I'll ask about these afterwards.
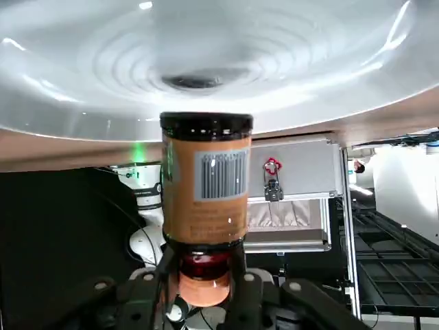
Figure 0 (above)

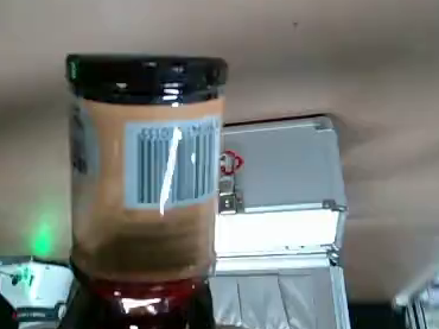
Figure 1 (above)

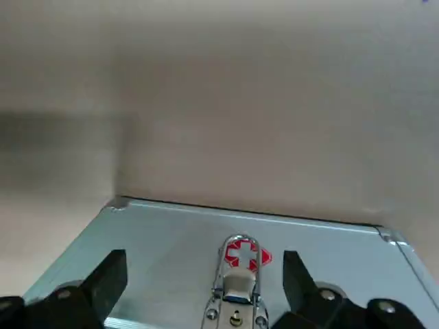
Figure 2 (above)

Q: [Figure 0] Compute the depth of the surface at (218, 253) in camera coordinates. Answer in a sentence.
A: Relative to the camera, the surface at (218, 253) sits at a depth of 0.118 m.
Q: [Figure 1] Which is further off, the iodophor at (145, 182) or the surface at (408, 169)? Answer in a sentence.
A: For the iodophor at (145, 182) versus the surface at (408, 169), the deeper object is the surface at (408, 169).
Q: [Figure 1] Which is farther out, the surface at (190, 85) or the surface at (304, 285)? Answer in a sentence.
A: Comparing the surface at (304, 285) and the surface at (190, 85), the more distant object is the surface at (304, 285).
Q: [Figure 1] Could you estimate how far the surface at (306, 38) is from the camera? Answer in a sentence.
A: Seen from the camera, the surface at (306, 38) lies at a depth of 0.431 m.
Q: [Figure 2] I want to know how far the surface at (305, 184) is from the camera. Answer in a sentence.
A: In camera coordinates, the surface at (305, 184) has a depth of 0.210 m.
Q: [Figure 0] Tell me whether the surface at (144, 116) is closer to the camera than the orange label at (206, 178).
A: no
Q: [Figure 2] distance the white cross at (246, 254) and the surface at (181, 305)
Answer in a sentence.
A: The distance from the white cross at (246, 254) to the surface at (181, 305) is 0.052 m.
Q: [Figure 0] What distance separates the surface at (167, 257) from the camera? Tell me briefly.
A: The camera depth at the surface at (167, 257) is 0.128 m.
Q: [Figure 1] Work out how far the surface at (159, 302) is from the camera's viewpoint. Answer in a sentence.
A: The estimated depth of the surface at (159, 302) from the camera is 0.118 m.
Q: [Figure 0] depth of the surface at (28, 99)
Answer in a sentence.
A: The picture puts the surface at (28, 99) at a depth of 0.115 m.
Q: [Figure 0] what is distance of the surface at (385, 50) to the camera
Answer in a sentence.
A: The z-distance from the camera to the surface at (385, 50) is 0.106 m.
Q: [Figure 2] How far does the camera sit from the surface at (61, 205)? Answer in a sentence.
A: Along the camera's viewing axis, the surface at (61, 205) is 0.259 m out.
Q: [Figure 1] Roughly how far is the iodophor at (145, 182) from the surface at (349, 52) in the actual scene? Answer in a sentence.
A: Going straight from the iodophor at (145, 182) to the surface at (349, 52) covers 0.388 m.
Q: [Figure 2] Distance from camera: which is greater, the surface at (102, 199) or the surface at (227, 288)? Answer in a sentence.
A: From the camera's viewpoint, the farther of the surface at (102, 199) and the surface at (227, 288) is the surface at (102, 199).
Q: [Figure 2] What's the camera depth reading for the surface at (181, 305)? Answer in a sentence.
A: The camera sees the surface at (181, 305) at a depth of 0.144 m.
